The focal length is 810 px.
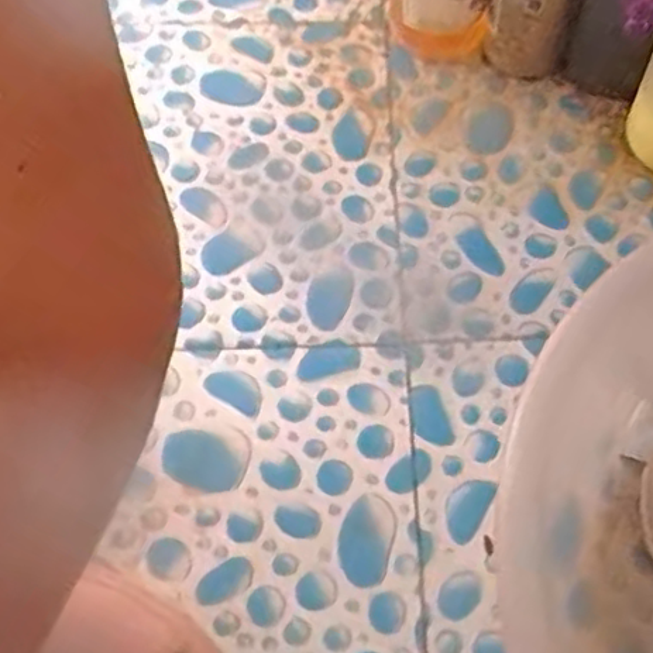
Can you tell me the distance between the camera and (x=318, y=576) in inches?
18.15

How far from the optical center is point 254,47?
65.4cm

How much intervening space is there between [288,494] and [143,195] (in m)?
0.31

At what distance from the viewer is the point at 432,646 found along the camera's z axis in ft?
1.45

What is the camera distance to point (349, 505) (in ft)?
1.57

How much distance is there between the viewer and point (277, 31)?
658 mm

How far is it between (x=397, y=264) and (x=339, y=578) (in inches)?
8.36

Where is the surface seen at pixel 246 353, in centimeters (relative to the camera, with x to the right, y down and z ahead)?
(-5.1, 1.7, 52.4)

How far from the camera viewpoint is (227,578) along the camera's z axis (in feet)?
1.51

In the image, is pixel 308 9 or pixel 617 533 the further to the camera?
pixel 308 9

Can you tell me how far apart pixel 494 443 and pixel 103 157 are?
1.157 feet

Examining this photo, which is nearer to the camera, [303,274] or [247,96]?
[303,274]

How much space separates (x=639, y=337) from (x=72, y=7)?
0.35 m

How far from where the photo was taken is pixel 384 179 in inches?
23.19

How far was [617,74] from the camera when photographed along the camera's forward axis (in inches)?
23.09

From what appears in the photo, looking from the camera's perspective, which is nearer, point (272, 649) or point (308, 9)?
point (272, 649)

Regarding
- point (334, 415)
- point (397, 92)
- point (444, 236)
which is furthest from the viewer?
point (397, 92)

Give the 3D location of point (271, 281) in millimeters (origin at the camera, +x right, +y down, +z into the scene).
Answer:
(-37, -31, 550)

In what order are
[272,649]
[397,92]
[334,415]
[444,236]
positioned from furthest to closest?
[397,92] > [444,236] > [334,415] > [272,649]

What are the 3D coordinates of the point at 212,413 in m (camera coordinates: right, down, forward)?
(-0.070, 0.053, 0.511)

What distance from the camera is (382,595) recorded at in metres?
0.45

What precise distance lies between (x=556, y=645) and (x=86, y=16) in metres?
0.39

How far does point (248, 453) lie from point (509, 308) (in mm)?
193
